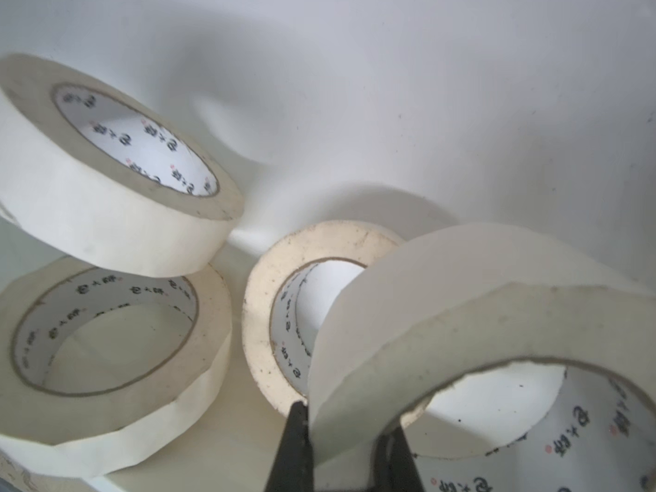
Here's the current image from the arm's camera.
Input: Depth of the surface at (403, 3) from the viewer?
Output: The surface at (403, 3) sits about 18.4 cm away.
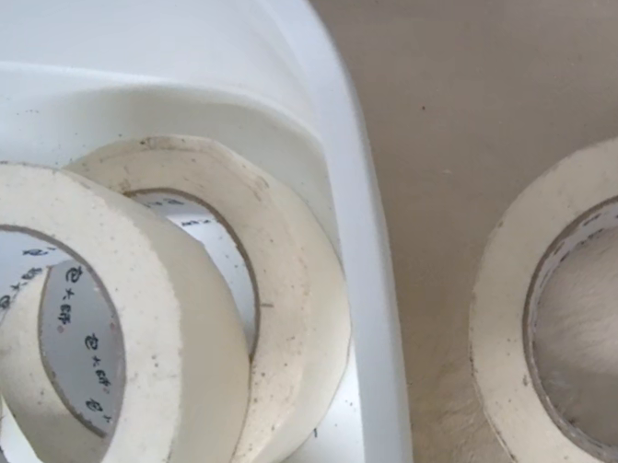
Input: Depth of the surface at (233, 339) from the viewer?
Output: The surface at (233, 339) sits about 20.2 cm away.
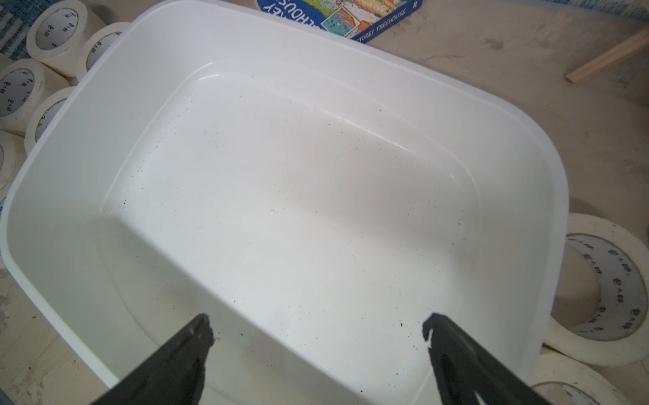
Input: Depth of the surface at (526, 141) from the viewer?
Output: The surface at (526, 141) sits about 18.1 cm away.
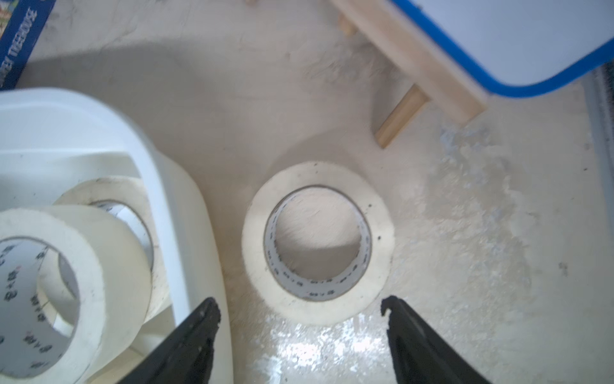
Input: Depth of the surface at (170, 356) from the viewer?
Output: The surface at (170, 356) sits about 6.5 cm away.
